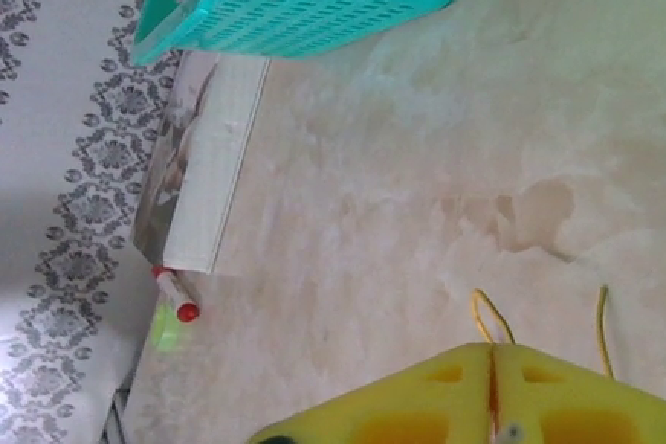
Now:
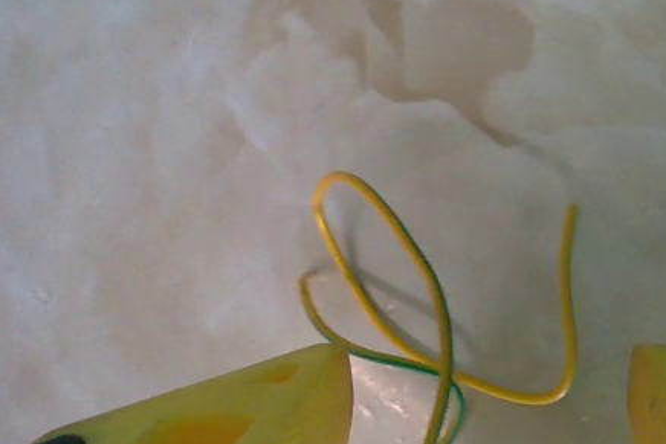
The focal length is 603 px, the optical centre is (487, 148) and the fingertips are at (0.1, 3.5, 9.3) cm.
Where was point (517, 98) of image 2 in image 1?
[570, 233]
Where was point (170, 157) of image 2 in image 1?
[415, 316]
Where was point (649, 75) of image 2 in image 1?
[629, 201]
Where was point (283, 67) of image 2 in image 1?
[462, 249]
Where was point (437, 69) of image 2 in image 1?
[532, 228]
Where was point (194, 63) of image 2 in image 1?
[422, 260]
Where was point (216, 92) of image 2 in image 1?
[433, 273]
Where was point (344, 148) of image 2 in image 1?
[494, 288]
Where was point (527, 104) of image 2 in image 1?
[575, 235]
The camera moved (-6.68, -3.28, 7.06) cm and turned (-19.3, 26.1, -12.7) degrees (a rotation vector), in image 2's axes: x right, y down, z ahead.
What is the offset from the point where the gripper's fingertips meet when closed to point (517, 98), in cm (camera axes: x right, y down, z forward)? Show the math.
Same point in image 1: (570, 233)
Lens distortion: small
Corrected for the turn = (570, 233) rotated by (19.3, -26.1, 12.7) degrees = (289, 10)
Parallax in x = 289 - 517 = -228 px
Pixels from centre = 289 - 487 = -198 px
Depth = (focal length * move right - pixels from centre * move ahead) / parallax = (603 * (-6.68) - (-198) * 7.06) / (-228) = (-4028.04 - (-1397.88)) / (-228) = -2630.16 / (-228) = 11.5 cm
Right of the camera = (x - centre x) * depth / focal length = (517 - 487) * 11.5 / 603 = 0.6 cm
Down from the camera = (y - centre y) * depth / focal length = (98 - 148) * 11.5 / 603 = -1.0 cm
Offset = (right, down, depth) - fingertips = (0.6, -1.0, 11.5) - (0.1, 3.5, 9.3) = (0.5, -4.5, 2.2) cm
If I closed now, would that point be between the fingertips? no
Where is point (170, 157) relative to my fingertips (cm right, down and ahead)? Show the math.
Same point in image 1: (415, 316)
Lens distortion: small
Corrected for the turn = (415, 316) rotated by (19.3, -26.1, 12.7) degrees = (85, 61)
Parallax in y = 61 - 157 = -96 px
Pixels from centre = 61 - 148 = -87 px
Depth = (focal length * move down - pixels from centre * move ahead) / parallax = (603 * (-3.28) - (-87) * 7.06) / (-96) = (-1977.84 - (-614.22)) / (-96) = -1363.62 / (-96) = 14.2 cm
Right of the camera = (x - centre x) * depth / focal length = (170 - 487) * 14.2 / 603 = -7.5 cm
Down from the camera = (y - centre y) * depth / focal length = (157 - 148) * 14.2 / 603 = 0.2 cm
Offset = (right, down, depth) - fingertips = (-7.5, 0.2, 14.2) - (0.1, 3.5, 9.3) = (-7.6, -3.3, 4.9) cm
If I closed now, would that point be between the fingertips? no
